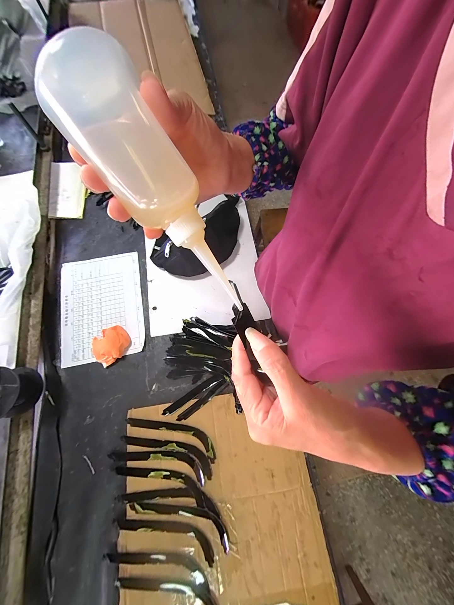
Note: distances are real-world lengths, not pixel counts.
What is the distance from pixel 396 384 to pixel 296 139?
297 millimetres

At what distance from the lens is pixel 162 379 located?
1.688 feet

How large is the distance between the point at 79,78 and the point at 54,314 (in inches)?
23.66

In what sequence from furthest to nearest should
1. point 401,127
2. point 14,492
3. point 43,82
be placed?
point 14,492, point 401,127, point 43,82

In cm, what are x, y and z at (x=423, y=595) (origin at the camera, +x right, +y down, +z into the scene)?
(100.6, 150.0, 106.2)

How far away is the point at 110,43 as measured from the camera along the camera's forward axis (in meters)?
0.12

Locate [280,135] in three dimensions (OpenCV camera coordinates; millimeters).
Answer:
(69, -217, 270)

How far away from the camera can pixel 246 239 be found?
0.62m

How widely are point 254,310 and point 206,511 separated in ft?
1.49

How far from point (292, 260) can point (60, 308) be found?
611 mm

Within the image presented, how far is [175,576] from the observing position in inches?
16.17

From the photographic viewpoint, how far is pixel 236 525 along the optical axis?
0.43 metres

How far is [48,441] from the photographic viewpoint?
0.46m

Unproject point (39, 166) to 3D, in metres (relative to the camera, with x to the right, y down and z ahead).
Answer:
(-0.595, -0.431, 0.659)

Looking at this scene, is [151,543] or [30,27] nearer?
[151,543]

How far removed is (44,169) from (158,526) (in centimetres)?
101.3

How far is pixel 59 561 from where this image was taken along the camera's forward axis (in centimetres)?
41.5

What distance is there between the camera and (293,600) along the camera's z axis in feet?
1.34

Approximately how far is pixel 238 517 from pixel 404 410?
0.46m

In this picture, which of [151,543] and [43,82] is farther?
[151,543]

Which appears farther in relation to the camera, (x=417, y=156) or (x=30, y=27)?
(x=30, y=27)

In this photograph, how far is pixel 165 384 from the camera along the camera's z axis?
0.51 m

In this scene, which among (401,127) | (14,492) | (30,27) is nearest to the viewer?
(401,127)
